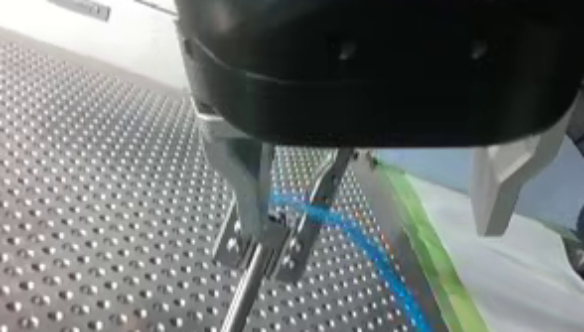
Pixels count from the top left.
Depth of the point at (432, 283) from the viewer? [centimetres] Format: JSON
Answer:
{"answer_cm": 52.1}
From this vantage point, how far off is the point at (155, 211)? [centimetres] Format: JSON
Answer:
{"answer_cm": 46.4}
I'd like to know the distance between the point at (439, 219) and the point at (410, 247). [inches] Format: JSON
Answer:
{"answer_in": 5.4}
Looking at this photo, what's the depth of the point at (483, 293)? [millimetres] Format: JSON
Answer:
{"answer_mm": 544}
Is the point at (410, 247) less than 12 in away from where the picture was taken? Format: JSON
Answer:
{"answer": false}
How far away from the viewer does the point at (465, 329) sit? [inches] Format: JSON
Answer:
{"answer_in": 18.1}
